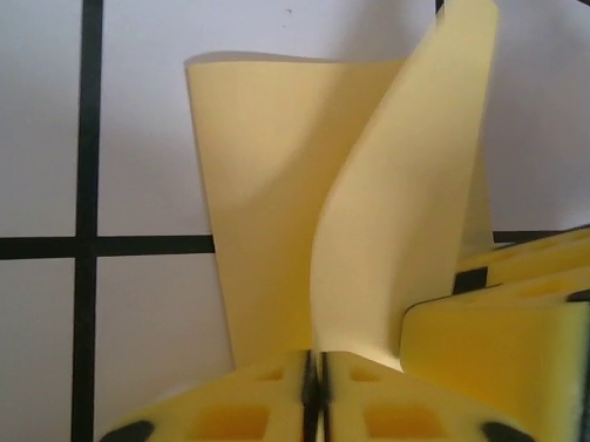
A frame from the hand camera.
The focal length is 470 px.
<question>From this vantage point, how far off is the yellow paper sheet at pixel [278, 154]? Say it as you would aloud.</question>
<answer>four inches</answer>
<question>Are you pointing at the yellow paper sheet at pixel [278, 154] closely enough that the miss is under 0.6 inches? Write 1 for yes and 0 for no.</question>
<answer>0</answer>
